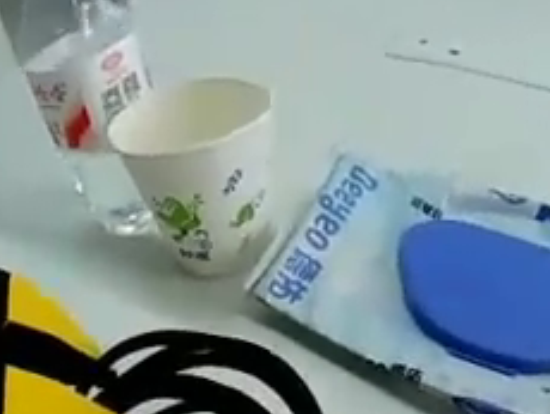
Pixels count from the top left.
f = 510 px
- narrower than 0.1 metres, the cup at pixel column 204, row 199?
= yes
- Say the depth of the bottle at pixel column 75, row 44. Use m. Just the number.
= 0.194
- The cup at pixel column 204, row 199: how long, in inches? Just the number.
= 3.7
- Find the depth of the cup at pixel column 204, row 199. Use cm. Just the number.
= 21.1
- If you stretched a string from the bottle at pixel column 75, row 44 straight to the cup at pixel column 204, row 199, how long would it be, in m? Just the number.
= 0.096
